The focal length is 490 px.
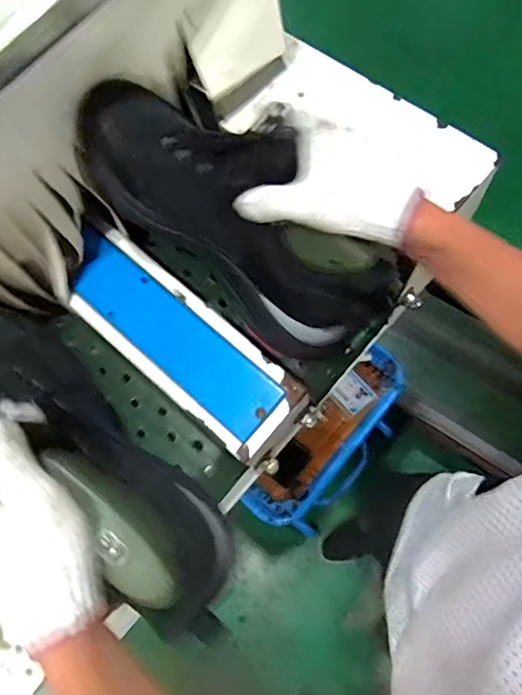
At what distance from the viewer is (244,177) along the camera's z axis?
0.420 meters

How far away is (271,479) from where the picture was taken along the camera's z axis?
841 mm

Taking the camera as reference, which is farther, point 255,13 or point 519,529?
point 255,13

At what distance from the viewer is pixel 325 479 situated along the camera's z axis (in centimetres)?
84.8

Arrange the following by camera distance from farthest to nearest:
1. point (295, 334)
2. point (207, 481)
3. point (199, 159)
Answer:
1. point (207, 481)
2. point (295, 334)
3. point (199, 159)

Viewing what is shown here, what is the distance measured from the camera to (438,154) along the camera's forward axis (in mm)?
516

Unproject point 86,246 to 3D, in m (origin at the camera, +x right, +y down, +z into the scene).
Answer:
(-0.208, -0.121, 0.586)

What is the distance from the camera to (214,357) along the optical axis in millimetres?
531

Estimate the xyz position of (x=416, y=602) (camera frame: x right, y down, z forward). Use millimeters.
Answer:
(150, 247, 476)

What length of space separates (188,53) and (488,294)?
383mm

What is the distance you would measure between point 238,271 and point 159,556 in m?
0.267

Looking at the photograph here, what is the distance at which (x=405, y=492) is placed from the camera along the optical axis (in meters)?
1.267

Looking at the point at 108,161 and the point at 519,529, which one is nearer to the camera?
the point at 519,529

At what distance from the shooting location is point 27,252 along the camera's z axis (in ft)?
1.691

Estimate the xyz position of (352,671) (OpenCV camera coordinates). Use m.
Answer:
(0.233, 0.829, 1.256)

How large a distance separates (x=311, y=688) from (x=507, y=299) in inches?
48.93

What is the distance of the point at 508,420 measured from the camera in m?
1.327

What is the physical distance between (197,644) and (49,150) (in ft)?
4.014

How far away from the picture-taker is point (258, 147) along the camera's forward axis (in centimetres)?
40.8

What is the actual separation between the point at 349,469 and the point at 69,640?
1.088 m

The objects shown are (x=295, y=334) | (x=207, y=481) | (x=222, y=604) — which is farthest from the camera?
(x=222, y=604)

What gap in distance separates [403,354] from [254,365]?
3.117 feet
